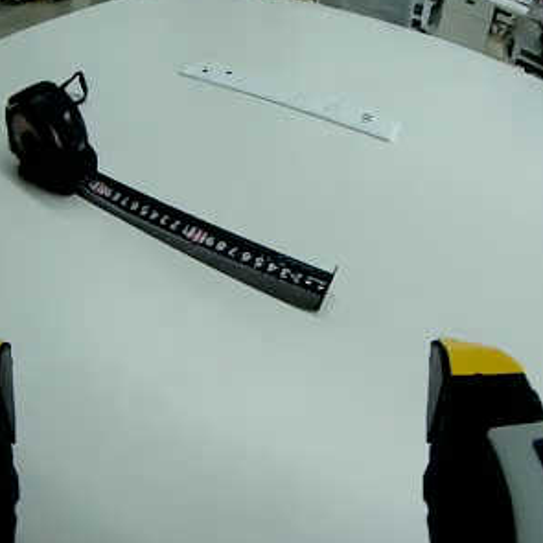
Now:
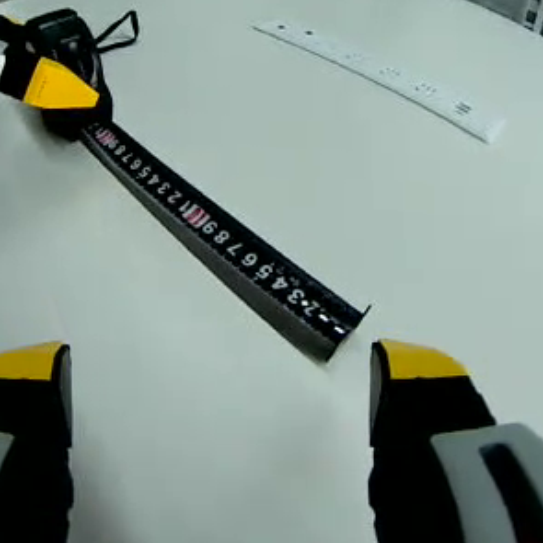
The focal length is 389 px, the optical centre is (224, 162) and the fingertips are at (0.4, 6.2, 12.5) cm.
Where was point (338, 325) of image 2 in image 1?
[319, 284]
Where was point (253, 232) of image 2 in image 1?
[242, 237]
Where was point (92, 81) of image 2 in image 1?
[82, 145]
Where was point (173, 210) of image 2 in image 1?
[178, 234]
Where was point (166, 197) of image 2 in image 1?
[169, 226]
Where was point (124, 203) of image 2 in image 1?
[130, 235]
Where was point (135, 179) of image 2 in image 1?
[138, 217]
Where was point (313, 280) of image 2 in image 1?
[294, 260]
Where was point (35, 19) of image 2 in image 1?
[23, 95]
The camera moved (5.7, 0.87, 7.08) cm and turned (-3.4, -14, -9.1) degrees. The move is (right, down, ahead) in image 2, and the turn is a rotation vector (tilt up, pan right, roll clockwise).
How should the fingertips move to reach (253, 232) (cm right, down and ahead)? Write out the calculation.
Match in image 1: (242, 237)
Lens distortion: small
Without the rotation = (242, 237) rotated by (3.4, 14, 9.1) degrees = (328, 225)
Parallax in x = 328 − 253 = 75 px
Pixels from centre = 328 − 224 = 104 px
Depth = (focal length × move right − pixels from centre × move ahead) ÷ parallax = (389 × 5.7 − 104 × 7.08) ÷ 75 = (2217.3 − 736.32) ÷ 75 = 1480.98 ÷ 75 = 19.7 cm
Right of the camera = (x − centre x) × depth ÷ focal length = (253 − 224) × 19.7 ÷ 389 = 1.5 cm
Down from the camera = (y − centre y) × depth ÷ focal length = (232 − 162) × 19.7 ÷ 389 = 3.5 cm
Offset = (right, down, depth) − fingertips = (1.5, 3.5, 19.7) − (0.4, 6.2, 12.5) = (1.1, -2.7, 7.2) cm
If I closed now, would that point be between the fingertips? no
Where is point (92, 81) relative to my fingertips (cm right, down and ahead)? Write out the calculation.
Match in image 1: (82, 145)
Lens distortion: small
Without the rotation = (82, 145) rotated by (3.4, 14, 9.1) degrees = (188, 109)
Parallax in x = 188 − 92 = 96 px
Pixels from centre = 188 − 224 = -36 px
Depth = (focal length × move right − pixels from centre × move ahead) ÷ parallax = (389 × 5.7 − (-36) × 7.08) ÷ 96 = (2217.3 − (-254.88)) ÷ 96 = 2472.18 ÷ 96 = 25.8 cm
Right of the camera ≈ -9.2 cm
Down from the camera ≈ -5.7 cm
Offset = (right, down, depth) − fingertips = (-9.2, -5.7, 25.8) − (0.4, 6.2, 12.5) = (-9.6, -11.9, 13.3) cm
If I closed now, would that point be between the fingertips? no
